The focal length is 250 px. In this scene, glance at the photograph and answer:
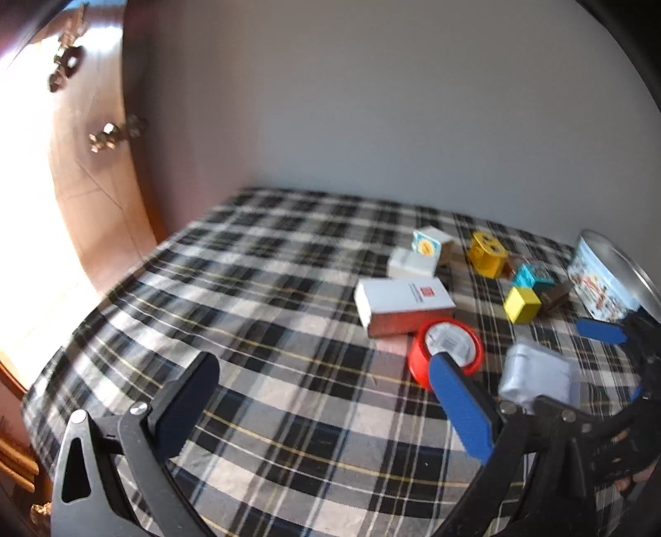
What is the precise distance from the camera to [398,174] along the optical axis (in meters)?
0.385

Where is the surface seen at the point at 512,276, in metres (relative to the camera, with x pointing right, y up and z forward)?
(0.223, 0.006, 0.234)

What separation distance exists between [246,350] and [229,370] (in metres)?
0.021

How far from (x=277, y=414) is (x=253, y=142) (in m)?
0.465

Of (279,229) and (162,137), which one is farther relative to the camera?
(162,137)

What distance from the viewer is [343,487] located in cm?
10.3

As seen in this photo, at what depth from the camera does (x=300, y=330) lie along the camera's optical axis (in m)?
0.196

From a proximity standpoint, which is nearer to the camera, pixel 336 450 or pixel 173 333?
pixel 336 450

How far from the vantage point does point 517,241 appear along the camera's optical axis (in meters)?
0.310

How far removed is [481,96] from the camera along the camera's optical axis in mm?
250

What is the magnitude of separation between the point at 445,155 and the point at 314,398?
0.393 m

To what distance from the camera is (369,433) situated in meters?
0.129

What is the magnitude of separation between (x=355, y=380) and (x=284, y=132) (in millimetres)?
421

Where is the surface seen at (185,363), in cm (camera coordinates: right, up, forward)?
(-10.6, -6.3, 16.8)

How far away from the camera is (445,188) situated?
36.9 cm

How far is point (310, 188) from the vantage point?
1.483ft

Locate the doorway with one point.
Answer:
[24, 207]

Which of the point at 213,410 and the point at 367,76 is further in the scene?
the point at 367,76
